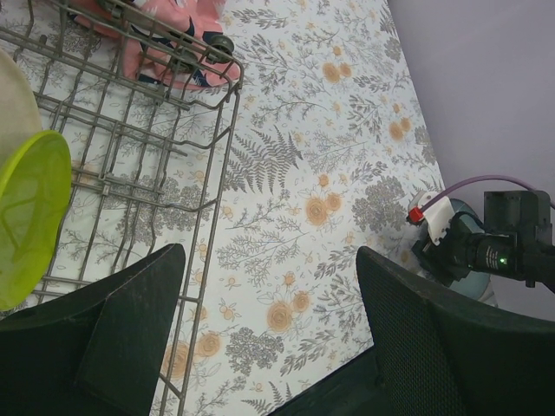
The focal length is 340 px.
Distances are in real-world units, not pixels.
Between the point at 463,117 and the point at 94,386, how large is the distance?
0.819 meters

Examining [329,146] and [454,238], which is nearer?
[454,238]

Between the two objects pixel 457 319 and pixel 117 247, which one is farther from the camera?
pixel 117 247

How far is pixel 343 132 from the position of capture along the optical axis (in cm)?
60.4

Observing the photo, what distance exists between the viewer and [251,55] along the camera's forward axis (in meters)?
0.528

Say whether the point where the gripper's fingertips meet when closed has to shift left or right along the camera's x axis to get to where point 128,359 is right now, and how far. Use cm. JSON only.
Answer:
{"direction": "left", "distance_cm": 3.8}

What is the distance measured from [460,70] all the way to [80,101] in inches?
28.02

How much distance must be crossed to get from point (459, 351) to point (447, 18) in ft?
2.747

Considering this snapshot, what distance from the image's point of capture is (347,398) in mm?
504

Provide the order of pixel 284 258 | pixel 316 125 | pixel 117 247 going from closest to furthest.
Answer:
pixel 117 247 < pixel 284 258 < pixel 316 125

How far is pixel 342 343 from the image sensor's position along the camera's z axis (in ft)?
1.704

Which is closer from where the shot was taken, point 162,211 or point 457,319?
point 457,319

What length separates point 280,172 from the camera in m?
0.516

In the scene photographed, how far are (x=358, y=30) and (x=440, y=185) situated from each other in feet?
1.195

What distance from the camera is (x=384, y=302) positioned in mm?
111

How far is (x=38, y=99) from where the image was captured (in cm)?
36.0

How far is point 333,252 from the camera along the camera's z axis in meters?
0.541

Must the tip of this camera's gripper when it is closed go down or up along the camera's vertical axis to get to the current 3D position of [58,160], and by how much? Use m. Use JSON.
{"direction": "up", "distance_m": 0.065}

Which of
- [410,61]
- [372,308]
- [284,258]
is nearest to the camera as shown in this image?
[372,308]

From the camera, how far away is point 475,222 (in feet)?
1.791

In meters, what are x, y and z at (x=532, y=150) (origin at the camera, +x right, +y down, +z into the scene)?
(0.493, -0.115, 0.634)

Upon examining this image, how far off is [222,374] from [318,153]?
35.8 centimetres

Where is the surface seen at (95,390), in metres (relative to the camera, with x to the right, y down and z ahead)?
(-0.040, 0.041, 0.077)

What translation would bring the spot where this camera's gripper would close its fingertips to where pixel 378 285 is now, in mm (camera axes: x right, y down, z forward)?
(39, 8, -32)

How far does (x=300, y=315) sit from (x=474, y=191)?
1.653 feet

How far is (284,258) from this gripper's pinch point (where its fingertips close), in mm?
347

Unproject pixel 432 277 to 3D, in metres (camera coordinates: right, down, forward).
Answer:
(0.313, 0.129, 0.654)
